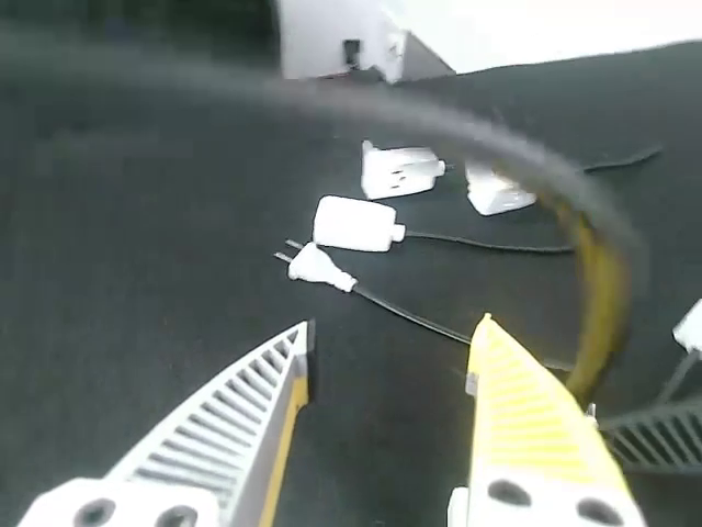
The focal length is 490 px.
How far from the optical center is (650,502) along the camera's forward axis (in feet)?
0.714

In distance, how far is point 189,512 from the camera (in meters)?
0.071

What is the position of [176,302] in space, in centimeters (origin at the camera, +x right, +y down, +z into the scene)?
(-10.8, 2.5, 30.7)

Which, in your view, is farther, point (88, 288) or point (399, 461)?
point (88, 288)

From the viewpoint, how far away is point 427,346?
0.283 meters

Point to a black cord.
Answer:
(482, 137)

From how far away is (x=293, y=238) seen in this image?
350 millimetres

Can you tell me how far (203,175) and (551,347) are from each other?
291 mm

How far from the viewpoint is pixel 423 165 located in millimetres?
363

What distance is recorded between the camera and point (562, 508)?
7.0 centimetres

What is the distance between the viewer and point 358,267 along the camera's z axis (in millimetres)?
329

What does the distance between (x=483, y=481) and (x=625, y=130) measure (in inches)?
18.45

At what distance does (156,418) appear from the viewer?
24.9 cm

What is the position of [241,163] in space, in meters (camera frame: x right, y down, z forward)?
(-0.092, -0.084, 0.420)

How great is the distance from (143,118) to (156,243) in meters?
0.190

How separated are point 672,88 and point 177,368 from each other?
54.4 cm

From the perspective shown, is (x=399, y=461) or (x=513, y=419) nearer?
(x=513, y=419)
